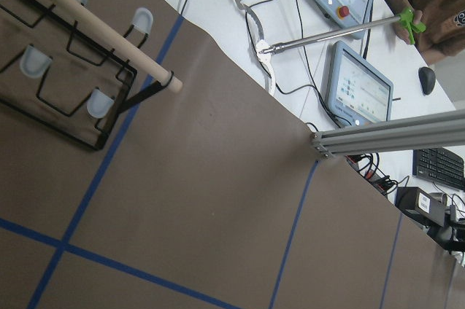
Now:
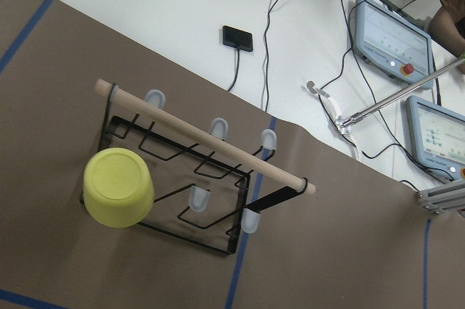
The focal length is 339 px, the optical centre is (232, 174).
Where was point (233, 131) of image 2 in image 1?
[127, 18]
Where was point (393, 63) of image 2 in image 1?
[330, 1]
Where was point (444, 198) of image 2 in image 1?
[334, 141]
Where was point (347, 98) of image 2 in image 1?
[275, 25]
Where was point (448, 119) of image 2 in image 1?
[368, 74]
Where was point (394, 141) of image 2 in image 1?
[311, 82]
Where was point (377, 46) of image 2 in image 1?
out of view
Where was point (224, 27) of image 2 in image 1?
out of view
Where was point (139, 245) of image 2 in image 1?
out of view
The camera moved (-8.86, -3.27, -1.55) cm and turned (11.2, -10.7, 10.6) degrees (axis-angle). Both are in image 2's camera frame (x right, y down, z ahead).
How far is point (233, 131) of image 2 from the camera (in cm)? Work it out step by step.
Match in image 1: (127, 18)
Lens distortion: small
Without the rotation = (127, 18) rotated by (-11.2, 10.7, -10.6) degrees = (179, 111)
Shift in x = 179 − 233 = -54 px
Pixels from centre = 179 − 232 = -53 px
Depth = (focal length × move right − pixels from centre × move ahead) / shift = (339 × (-8.86) − (-53) × (-1.55)) / (-54) = (-3003.54 − 82.15) / (-54) = -3085.69 / (-54) = 57.1 cm
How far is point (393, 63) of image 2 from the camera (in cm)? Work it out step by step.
Match in image 1: (330, 1)
Lens distortion: small
Without the rotation = (330, 1) rotated by (-11.2, 10.7, -10.6) degrees = (364, 50)
Shift in x = 364 − 393 = -29 px
Pixels from centre = 364 − 232 = 132 px
Depth = (focal length × move right − pixels from centre × move ahead) / shift = (339 × (-8.86) − 132 × (-1.55)) / (-29) = (-3003.54 − (-204.6)) / (-29) = -2798.94 / (-29) = 96.5 cm
